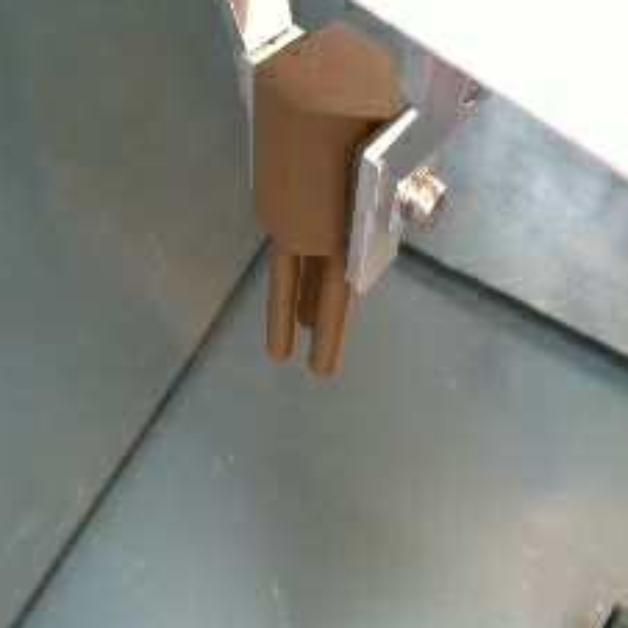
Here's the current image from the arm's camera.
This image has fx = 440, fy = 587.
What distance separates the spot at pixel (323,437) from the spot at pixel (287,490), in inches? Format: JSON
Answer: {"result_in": 1.1}
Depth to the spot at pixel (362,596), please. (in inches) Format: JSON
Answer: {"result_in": 7.8}
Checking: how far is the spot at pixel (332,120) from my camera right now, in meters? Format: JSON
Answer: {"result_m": 0.118}
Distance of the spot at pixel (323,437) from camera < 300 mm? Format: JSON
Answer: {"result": true}
